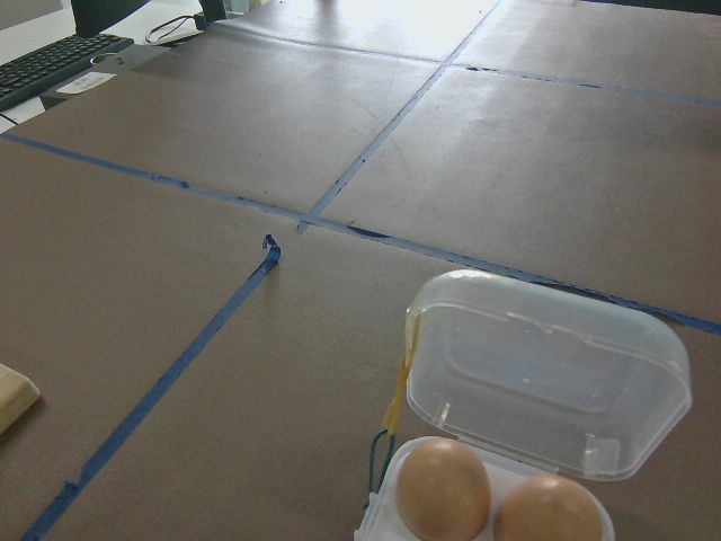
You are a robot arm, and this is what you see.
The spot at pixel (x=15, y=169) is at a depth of 527 millimeters.
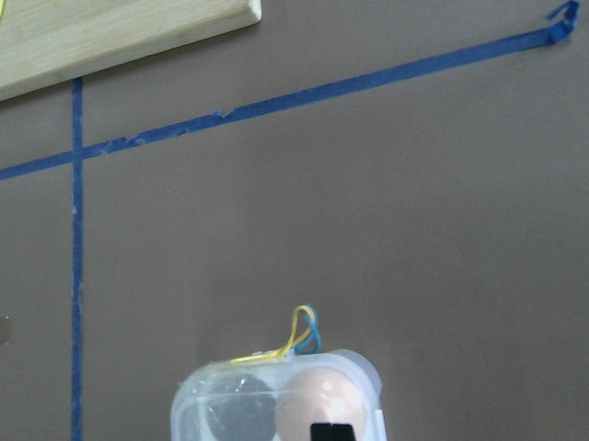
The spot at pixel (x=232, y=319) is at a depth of 276 millimeters.
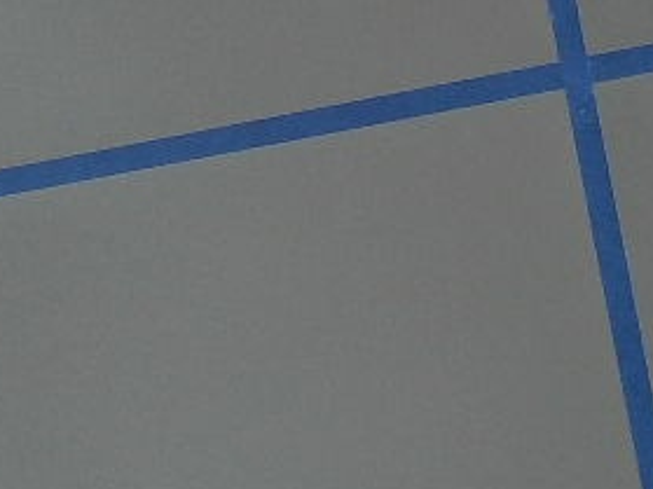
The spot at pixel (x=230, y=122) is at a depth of 399 millimeters.
